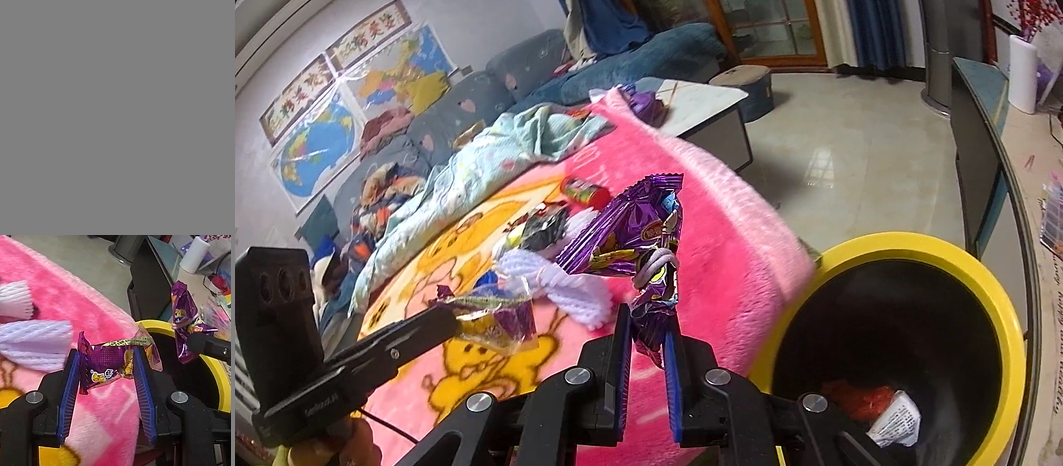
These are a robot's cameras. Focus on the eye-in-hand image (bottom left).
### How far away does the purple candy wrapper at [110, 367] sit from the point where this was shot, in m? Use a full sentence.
In this image, the depth of the purple candy wrapper at [110, 367] is roughly 0.125 metres.

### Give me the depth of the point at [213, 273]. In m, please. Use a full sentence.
Measured from the camera, the point at [213, 273] is 1.162 metres away.

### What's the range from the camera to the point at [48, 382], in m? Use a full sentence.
The distance from the camera to the point at [48, 382] is 0.093 metres.

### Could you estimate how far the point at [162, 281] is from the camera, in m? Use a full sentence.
The range from the camera to the point at [162, 281] is 1.016 metres.

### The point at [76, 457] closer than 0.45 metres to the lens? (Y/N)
Y

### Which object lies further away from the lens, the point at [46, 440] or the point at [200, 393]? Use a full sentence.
Comparing the point at [46, 440] with the point at [200, 393], the object at greater depth is the point at [200, 393].

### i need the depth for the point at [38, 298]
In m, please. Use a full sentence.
The image puts the point at [38, 298] at a depth of 0.309 metres.

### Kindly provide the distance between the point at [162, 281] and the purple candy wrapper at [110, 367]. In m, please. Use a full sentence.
Going straight from the point at [162, 281] to the purple candy wrapper at [110, 367] covers 0.979 metres.

